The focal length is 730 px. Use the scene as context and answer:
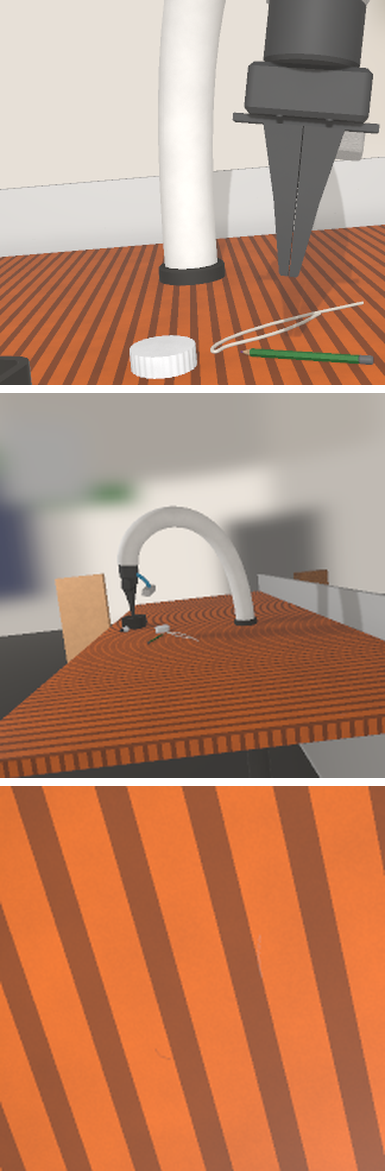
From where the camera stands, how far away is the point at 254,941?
0.589ft

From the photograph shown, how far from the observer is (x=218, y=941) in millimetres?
182

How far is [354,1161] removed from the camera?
192mm

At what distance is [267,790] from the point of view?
16.7 cm

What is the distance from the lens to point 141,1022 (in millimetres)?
196

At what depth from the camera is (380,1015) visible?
0.177 meters

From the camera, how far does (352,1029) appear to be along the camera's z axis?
18.0cm
